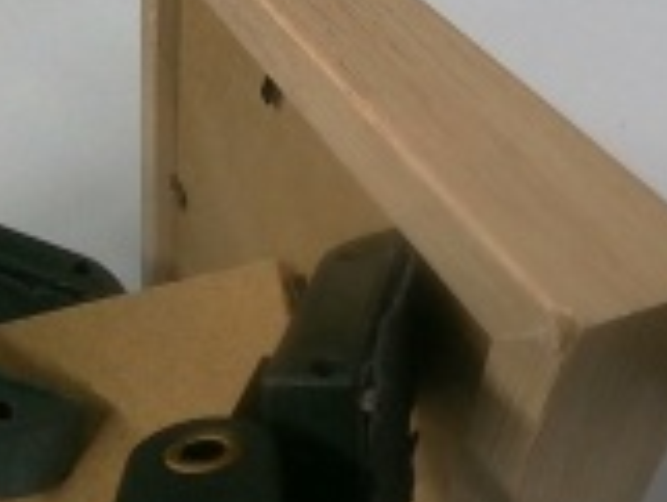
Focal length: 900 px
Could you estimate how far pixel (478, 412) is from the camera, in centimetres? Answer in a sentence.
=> In this image, the depth of pixel (478, 412) is roughly 8.0 cm.
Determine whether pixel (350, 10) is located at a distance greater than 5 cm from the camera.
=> yes
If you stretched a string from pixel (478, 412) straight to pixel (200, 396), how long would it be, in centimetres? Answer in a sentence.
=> In the real scene, pixel (478, 412) and pixel (200, 396) are separated by 7.4 cm, point to point.
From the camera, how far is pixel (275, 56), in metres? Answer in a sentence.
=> In camera coordinates, pixel (275, 56) has a depth of 0.103 m.
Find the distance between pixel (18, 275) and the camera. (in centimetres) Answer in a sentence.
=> Looking through the camera, pixel (18, 275) is about 16.6 cm away.
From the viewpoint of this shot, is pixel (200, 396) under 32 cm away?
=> yes
